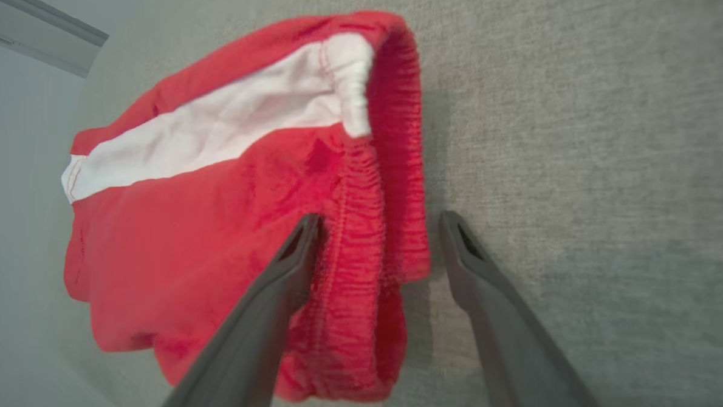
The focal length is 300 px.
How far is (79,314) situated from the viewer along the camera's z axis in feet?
0.97

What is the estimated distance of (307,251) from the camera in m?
0.09

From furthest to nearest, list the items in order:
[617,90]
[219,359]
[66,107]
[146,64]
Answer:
[66,107] > [146,64] > [617,90] > [219,359]

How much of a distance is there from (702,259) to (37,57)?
1.12 m

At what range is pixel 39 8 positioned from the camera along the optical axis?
682 millimetres

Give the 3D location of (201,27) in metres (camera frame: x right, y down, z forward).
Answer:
(-0.121, -0.133, 0.221)

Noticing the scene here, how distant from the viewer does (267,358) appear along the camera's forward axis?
66 millimetres

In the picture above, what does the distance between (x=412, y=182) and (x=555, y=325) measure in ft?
0.19

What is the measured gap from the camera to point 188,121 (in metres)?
0.17

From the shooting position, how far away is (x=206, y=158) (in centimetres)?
16.9

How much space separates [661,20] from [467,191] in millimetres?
72

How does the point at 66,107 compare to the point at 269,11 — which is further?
the point at 66,107

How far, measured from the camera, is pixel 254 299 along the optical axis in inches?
2.87

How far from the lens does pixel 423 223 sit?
100 mm

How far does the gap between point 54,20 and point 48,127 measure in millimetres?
298

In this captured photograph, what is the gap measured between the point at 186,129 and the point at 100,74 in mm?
335

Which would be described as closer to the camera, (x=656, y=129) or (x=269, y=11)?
(x=656, y=129)

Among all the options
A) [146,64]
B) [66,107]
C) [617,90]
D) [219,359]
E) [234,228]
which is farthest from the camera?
[66,107]

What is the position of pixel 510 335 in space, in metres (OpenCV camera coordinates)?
(0.032, 0.028, 0.064)

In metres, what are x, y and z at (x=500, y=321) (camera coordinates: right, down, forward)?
(0.031, 0.027, 0.067)

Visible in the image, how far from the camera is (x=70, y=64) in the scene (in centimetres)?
74.0

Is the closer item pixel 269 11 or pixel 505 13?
pixel 505 13

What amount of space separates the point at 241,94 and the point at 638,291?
0.17m
